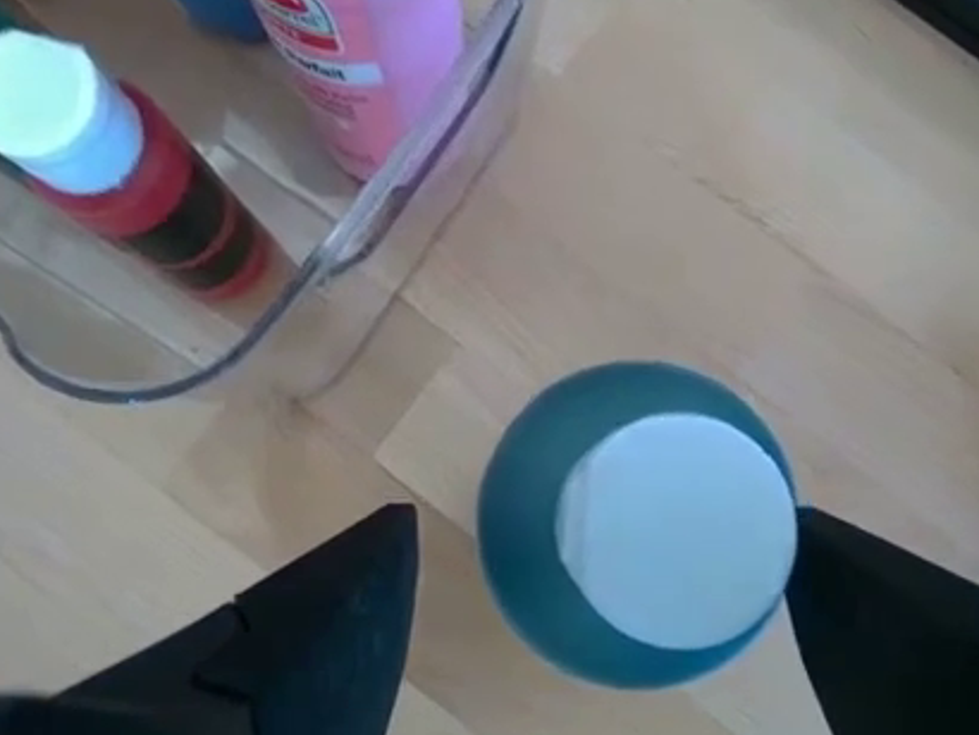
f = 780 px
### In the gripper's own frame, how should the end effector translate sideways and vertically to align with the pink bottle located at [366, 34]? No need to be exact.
Left 0.05 meters / up 0.07 meters.

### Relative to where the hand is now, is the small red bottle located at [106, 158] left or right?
Left.

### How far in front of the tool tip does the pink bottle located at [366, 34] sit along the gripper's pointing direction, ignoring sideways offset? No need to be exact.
0.09 meters.

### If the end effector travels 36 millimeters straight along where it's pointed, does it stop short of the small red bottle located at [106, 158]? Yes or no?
Yes.

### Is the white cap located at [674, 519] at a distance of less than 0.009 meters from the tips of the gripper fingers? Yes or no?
No.

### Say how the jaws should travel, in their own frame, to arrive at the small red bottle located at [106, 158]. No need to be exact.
Left 0.10 meters / up 0.05 meters / forward 0.08 meters.

